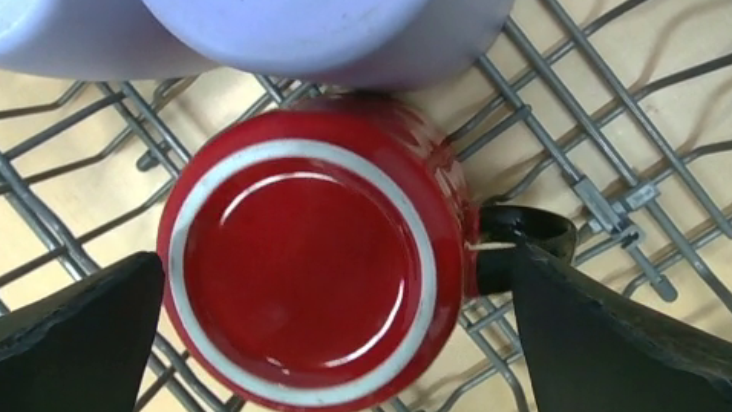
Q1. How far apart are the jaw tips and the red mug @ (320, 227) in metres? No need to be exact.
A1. 0.01

